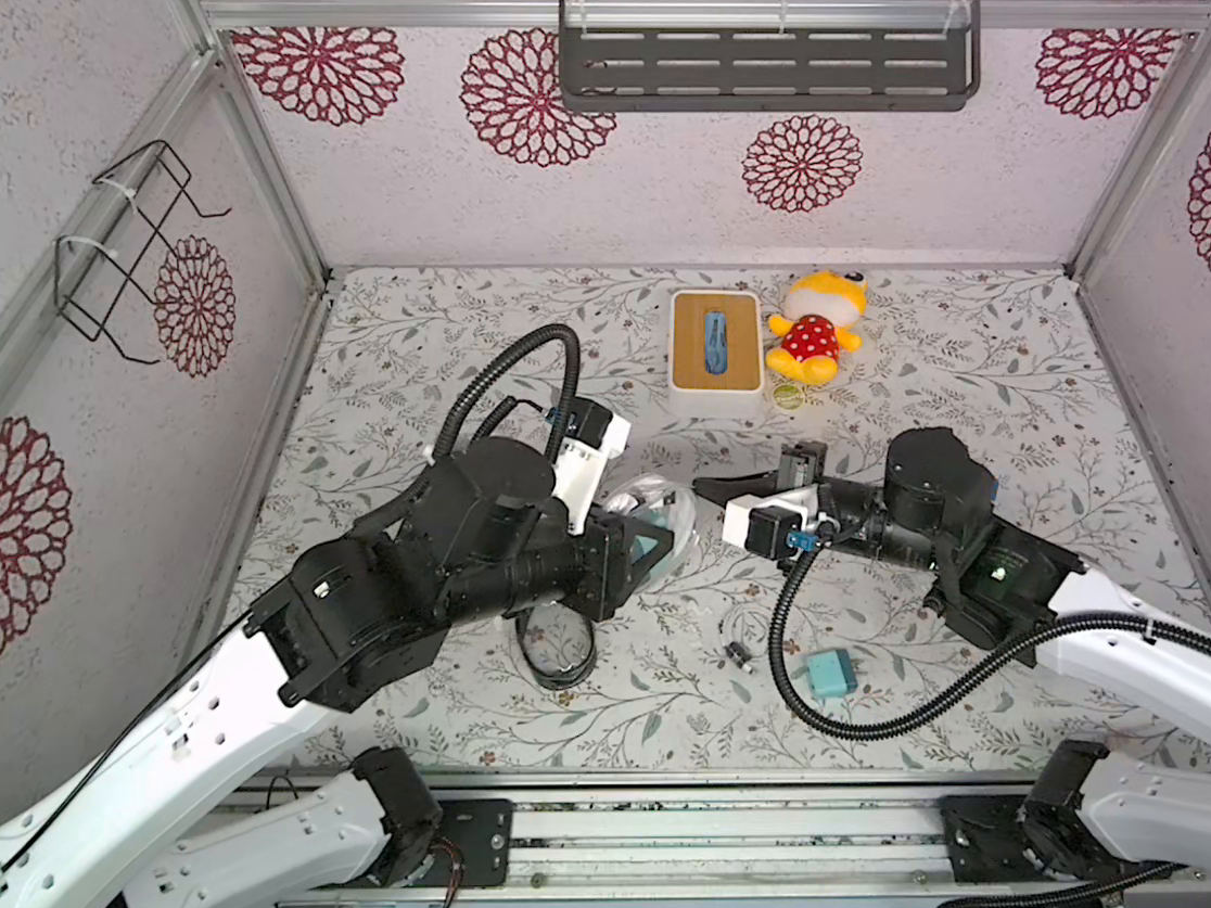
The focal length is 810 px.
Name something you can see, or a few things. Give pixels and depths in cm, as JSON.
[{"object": "teal charger cube", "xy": [830, 673], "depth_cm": 84.4}, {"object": "yellow plush toy", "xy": [810, 329], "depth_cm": 108.3}]
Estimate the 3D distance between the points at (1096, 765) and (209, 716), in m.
0.655
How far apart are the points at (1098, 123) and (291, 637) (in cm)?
112.6
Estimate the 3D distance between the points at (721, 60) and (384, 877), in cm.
87.6
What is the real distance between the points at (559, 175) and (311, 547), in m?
0.770
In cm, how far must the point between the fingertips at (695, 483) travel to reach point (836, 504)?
12.3
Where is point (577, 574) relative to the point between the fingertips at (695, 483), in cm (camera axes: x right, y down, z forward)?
-8.6, 4.3, -12.0
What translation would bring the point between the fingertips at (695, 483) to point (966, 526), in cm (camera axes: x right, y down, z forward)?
17.9, 0.8, -13.0
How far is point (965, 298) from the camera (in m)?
1.213
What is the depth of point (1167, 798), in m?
0.584
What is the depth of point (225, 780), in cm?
43.3
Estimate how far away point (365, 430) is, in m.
1.053
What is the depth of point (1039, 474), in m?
1.019
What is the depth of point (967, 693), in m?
0.519
